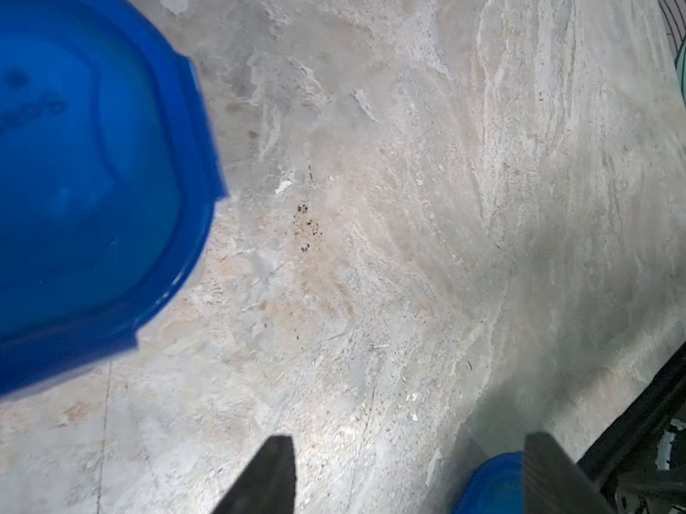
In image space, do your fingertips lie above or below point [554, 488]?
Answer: Above
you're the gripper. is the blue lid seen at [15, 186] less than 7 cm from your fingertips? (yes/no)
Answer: No
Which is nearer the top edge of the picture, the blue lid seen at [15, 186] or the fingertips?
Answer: The blue lid seen at [15, 186]
